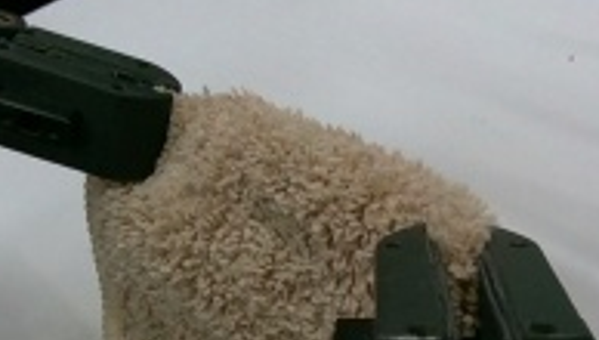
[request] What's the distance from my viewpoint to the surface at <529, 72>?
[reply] Approx. 13.5 in
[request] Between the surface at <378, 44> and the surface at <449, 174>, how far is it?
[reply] Approx. 5.0 in
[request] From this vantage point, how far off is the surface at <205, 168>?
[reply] Approx. 6.2 in
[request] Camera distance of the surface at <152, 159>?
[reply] Approx. 6.6 in
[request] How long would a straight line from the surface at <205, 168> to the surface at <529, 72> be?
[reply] Approx. 9.4 in
